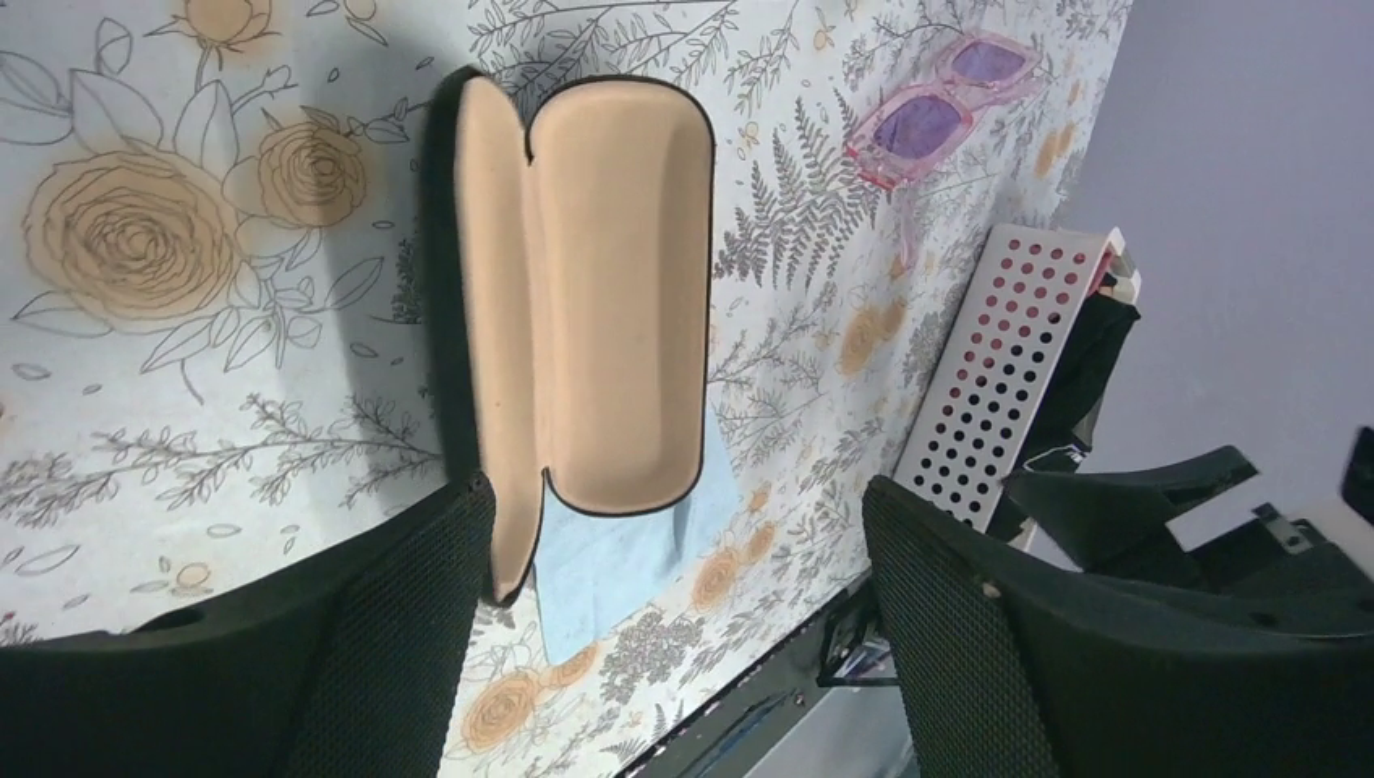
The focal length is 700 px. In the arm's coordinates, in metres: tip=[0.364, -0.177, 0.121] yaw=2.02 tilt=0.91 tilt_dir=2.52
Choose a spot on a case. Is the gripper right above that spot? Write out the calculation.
Case: at (600, 292)
Spot straight below the gripper: (488, 383)
Error right in the picture: about 0.060 m
Error up in the picture: about 0.005 m
Picture right, in the arm's axes = (cos(yaw), sin(yaw)) = (cos(2.02), sin(2.02)) = (-0.434, 0.901)
Picture up, in the arm's axes = (-sin(yaw), cos(yaw)) = (-0.901, -0.434)
Move = error right * picture right + error up * picture up = 0.060 * (-0.434, 0.901) + 0.005 * (-0.901, -0.434) = (-0.031, 0.052) m
Goal = tip + move = (0.364, -0.177) + (-0.031, 0.052) = (0.333, -0.125) m
Distance to move = sqrt((-0.031)^2 + 0.052^2) = 0.061 m
Lined up (within 0.02 m)? 0.061 >= 0.02, so no
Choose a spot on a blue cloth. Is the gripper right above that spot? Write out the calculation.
Blue cloth: at (622, 572)
Spot straight below the gripper: (488, 383)
Error right in the picture: about 0.083 m
Error up in the picture: about -0.149 m
Picture right, in the arm's axes = (cos(yaw), sin(yaw)) = (cos(2.02), sin(2.02)) = (-0.434, 0.901)
Picture up, in the arm's axes = (-sin(yaw), cos(yaw)) = (-0.901, -0.434)
Move = error right * picture right + error up * picture up = 0.083 * (-0.434, 0.901) + (-0.149) * (-0.901, -0.434) = (0.098, 0.139) m
Goal = tip + move = (0.364, -0.177) + (0.098, 0.139) = (0.462, -0.038) m
Distance to move = sqrt(0.098^2 + 0.139^2) = 0.170 m
Lined up (within 0.02 m)? 0.170 >= 0.02, so no
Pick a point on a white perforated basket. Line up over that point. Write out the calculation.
White perforated basket: at (995, 365)
Spot straight below the gripper: (488, 383)
Error right in the picture: about 0.413 m
Error up in the picture: about -0.135 m (measured in the arm's xy plane; from this camera angle, the point appears above the landing spot)
Picture right, in the arm's axes = (cos(yaw), sin(yaw)) = (cos(2.02), sin(2.02)) = (-0.434, 0.901)
Picture up, in the arm's axes = (-sin(yaw), cos(yaw)) = (-0.901, -0.434)
Move = error right * picture right + error up * picture up = 0.413 * (-0.434, 0.901) + (-0.135) * (-0.901, -0.434) = (-0.058, 0.431) m
Goal = tip + move = (0.364, -0.177) + (-0.058, 0.431) = (0.306, 0.254) m
Distance to move = sqrt((-0.058)^2 + 0.431^2) = 0.435 m
Already lined up (within 0.02 m)? 0.435 >= 0.02, so no
